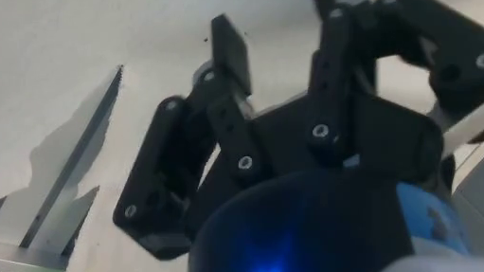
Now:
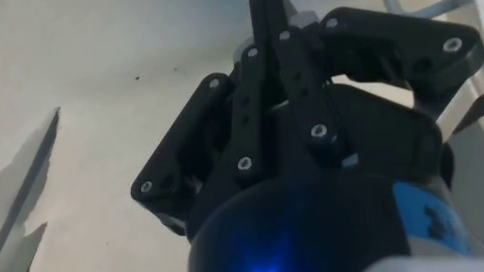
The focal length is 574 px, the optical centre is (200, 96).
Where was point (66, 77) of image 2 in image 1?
[134, 32]
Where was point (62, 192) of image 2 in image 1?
[118, 156]
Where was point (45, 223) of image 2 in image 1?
[98, 186]
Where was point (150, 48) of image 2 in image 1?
[222, 8]
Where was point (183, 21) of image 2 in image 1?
out of view
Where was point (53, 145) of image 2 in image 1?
[114, 104]
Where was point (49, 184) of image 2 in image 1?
[106, 145]
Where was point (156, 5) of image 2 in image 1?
out of view
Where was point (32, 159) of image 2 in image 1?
[90, 118]
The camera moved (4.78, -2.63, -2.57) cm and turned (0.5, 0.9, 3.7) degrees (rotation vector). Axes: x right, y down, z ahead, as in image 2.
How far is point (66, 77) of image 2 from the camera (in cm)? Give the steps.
Match in image 1: (134, 32)
Lens distortion: small
Corrected for the turn = (134, 32) rotated by (-0.5, -0.9, -3.7) degrees = (121, 42)
Shift in x = 121 - 66 = 55 px
Pixels from centre = 121 - 200 = -79 px
Depth = (focal length * move right - pixels from centre * move ahead) / shift = (574 * 4.78 - (-79) * (-2.57)) / 55 = (2743.72 - 203.03) / 55 = 2540.69 / 55 = 46.2 cm
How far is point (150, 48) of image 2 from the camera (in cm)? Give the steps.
Match in image 1: (222, 8)
Lens distortion: small
Corrected for the turn = (222, 8) rotated by (-0.5, -0.9, -3.7) degrees = (207, 12)
Shift in x = 207 - 150 = 57 px
Pixels from centre = 207 - 200 = 7 px
Depth = (focal length * move right - pixels from centre * move ahead) / shift = (574 * 4.78 - 7 * (-2.57)) / 57 = (2743.72 - (-17.99)) / 57 = 2761.71 / 57 = 48.5 cm
